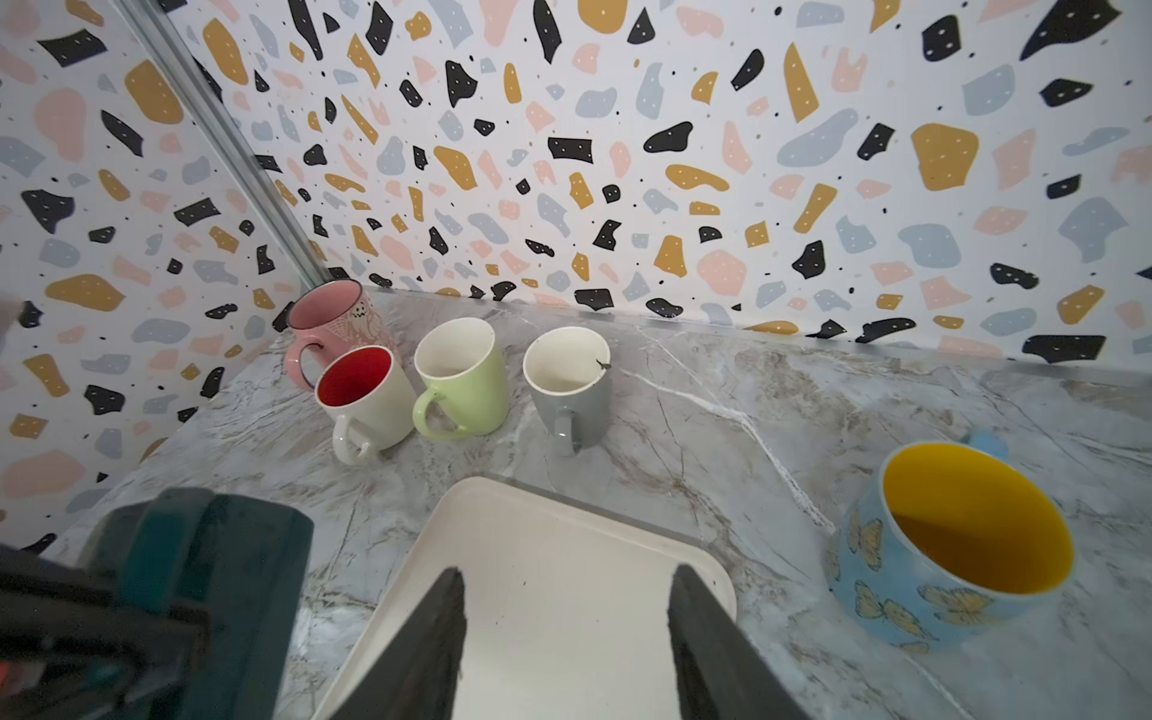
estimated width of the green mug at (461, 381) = 3.4 inches
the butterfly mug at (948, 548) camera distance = 10.9 inches
